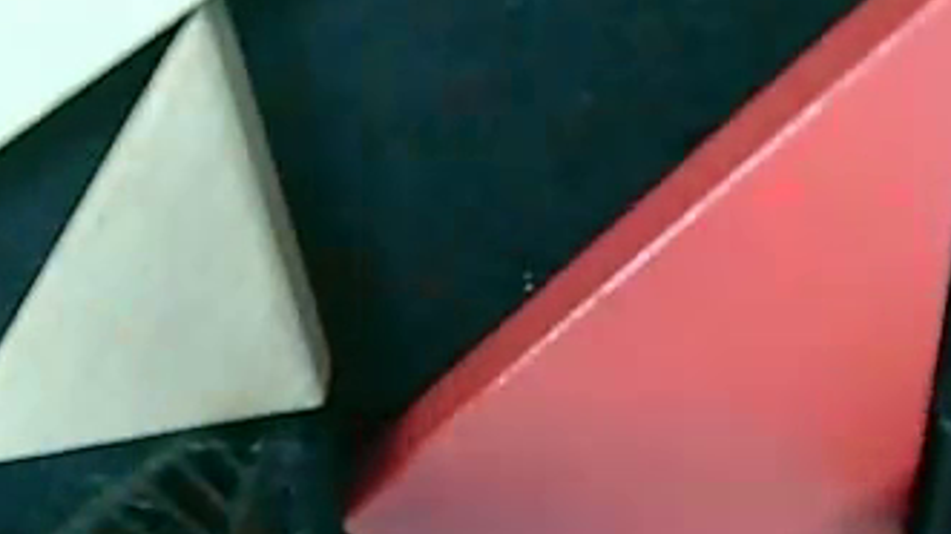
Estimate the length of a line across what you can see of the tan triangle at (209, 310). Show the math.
True size ≈ 2.5 cm
Edges: (67, 229), (329, 379)
Size in the image = √((329 − 67)² + (379 − 229)²) = 302 px
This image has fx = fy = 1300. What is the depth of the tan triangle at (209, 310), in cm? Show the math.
Depth = focal length × true size ÷ size in the image = 1300 × 2.5 ÷ 302 = 10.8 cm
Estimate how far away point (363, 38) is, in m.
0.098
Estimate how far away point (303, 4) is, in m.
0.097
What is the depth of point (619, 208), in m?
0.103
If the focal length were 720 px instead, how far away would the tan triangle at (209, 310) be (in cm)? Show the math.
Depth = focal length × true size ÷ size in the image = 720 × 2.5 ÷ 302 = 6.0 cm
